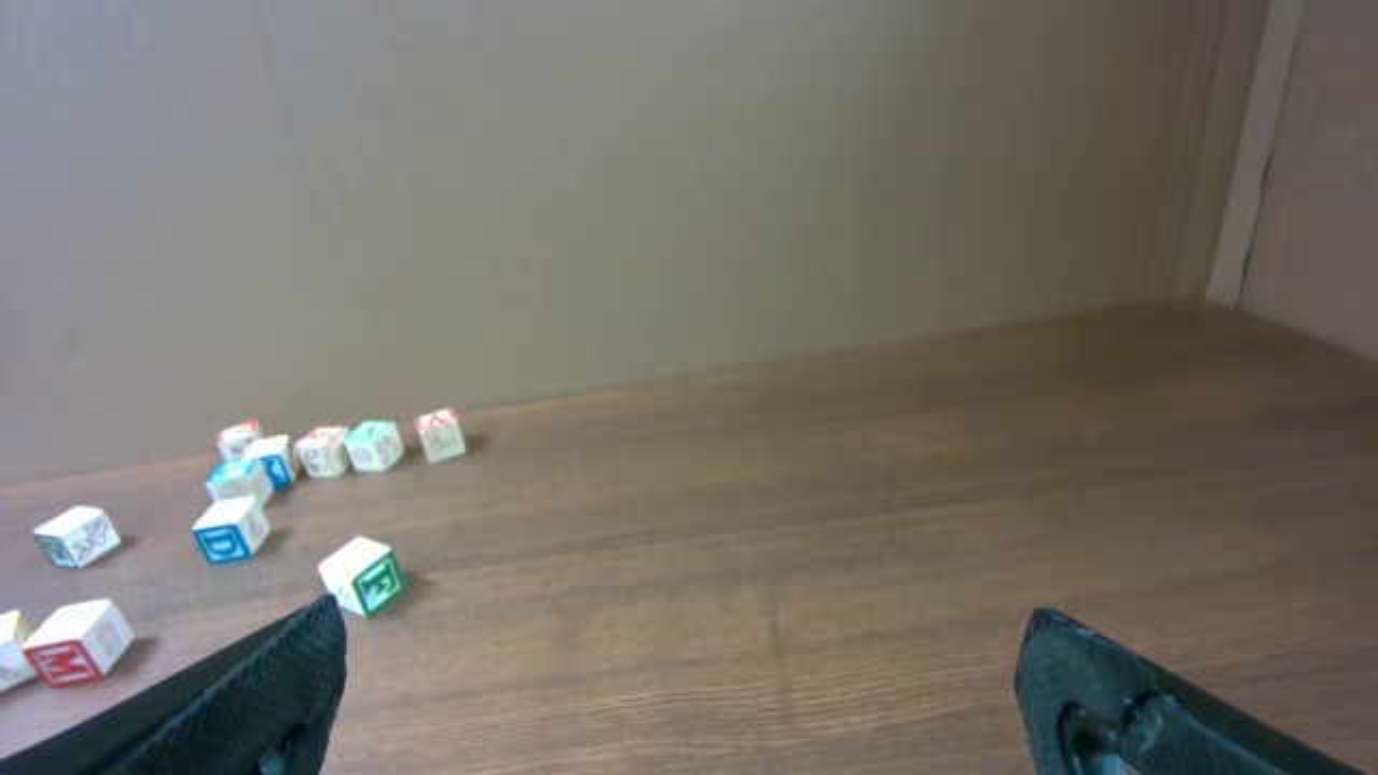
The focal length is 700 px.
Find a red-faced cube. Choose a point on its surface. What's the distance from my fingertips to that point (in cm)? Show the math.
Where the fingertips would meet: pixel (680, 642), depth ≈ 9.5 cm
Red-faced cube: pixel (74, 646), depth ≈ 37.0 cm
Forward = object depth - fingertip depth = 37.0 - 9.5 = 27.5 cm
Right of the fingertips ≈ -32.5 cm
Down from the fingertips ≈ 10.5 cm
Distance = √(forward² + right² + down²) = √(27.5² + (-32.5)² + 10.5²) = 43.8 cm
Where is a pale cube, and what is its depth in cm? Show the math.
Pixel: (78, 537)
Edges: (62, 512), (91, 560)
Span in pixels = √((91 - 62)² + (560 - 512)²) = 56 px
True span ≈ 3.9 cm
Depth = focal length · true span / span in pixels = 700 · 3.9 / 56 = 48.8 cm
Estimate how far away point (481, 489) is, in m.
0.503
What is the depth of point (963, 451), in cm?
46.3
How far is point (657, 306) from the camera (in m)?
0.607
